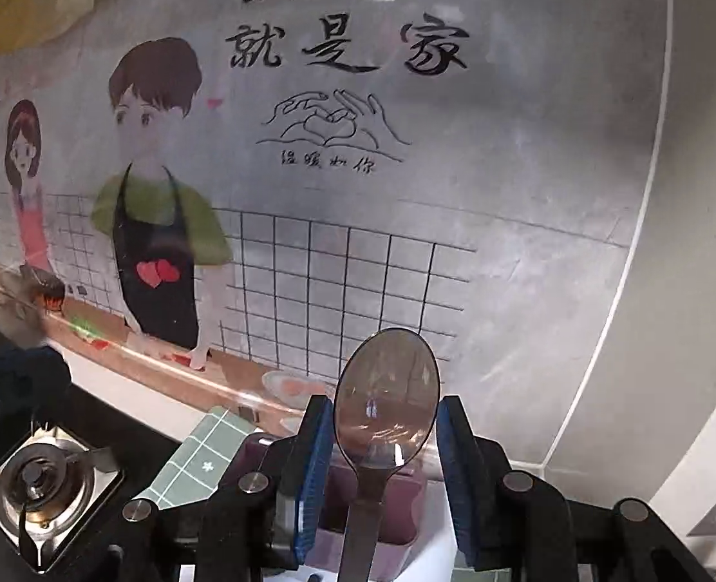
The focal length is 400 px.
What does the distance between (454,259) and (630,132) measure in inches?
7.91

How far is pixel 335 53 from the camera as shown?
308 millimetres

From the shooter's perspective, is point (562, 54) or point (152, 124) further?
point (152, 124)

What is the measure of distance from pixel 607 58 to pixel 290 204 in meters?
0.325

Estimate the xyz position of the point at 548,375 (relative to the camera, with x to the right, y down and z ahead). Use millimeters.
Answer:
(197, 87, 370)

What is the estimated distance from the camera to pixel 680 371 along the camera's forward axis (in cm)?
18.3

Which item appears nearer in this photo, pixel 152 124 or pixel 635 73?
pixel 635 73

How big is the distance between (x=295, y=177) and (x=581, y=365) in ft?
1.121

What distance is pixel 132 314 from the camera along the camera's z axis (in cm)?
54.0

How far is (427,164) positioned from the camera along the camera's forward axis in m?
0.326

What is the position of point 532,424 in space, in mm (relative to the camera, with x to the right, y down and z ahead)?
(197, 151, 400)

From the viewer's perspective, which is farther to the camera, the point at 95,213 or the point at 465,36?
the point at 95,213

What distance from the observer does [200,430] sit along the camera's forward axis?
48.6cm

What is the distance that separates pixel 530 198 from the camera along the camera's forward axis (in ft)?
1.016

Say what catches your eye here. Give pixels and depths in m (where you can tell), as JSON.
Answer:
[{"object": "translucent grey spoon", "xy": [387, 389], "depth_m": 0.135}, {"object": "gas burner", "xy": [40, 478]}, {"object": "purple utensil holder", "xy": [380, 518]}, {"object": "green tiled mat", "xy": [207, 446], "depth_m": 0.470}]

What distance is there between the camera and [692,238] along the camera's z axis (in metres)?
0.192

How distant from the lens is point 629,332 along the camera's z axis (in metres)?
0.279

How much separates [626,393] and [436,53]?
32.0 centimetres
